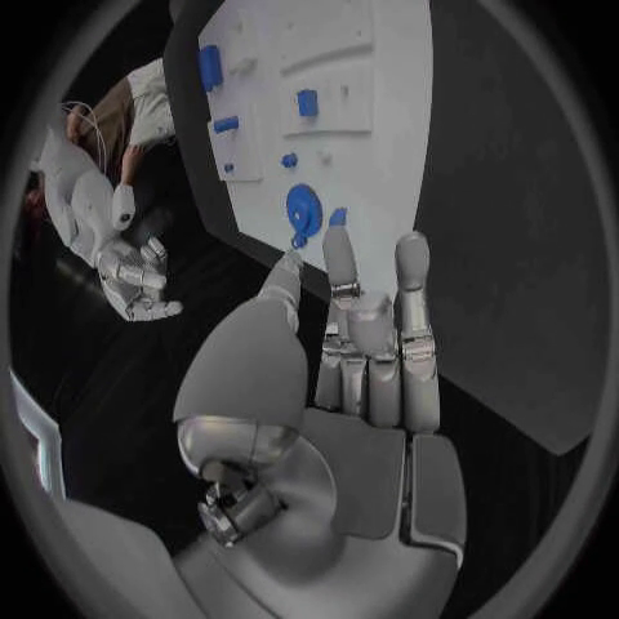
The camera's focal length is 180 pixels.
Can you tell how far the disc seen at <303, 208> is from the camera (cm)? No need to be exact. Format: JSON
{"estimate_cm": 21}

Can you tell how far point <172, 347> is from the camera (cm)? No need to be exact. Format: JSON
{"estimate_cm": 77}

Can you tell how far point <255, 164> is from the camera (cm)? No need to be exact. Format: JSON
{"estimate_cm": 23}

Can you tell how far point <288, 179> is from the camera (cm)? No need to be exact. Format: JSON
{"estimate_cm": 22}

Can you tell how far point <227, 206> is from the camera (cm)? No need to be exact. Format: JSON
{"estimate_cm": 38}

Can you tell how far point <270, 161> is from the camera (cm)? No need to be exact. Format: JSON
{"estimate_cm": 22}

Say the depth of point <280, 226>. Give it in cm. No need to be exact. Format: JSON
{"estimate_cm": 29}

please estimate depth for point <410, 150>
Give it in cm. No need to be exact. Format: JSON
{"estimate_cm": 11}

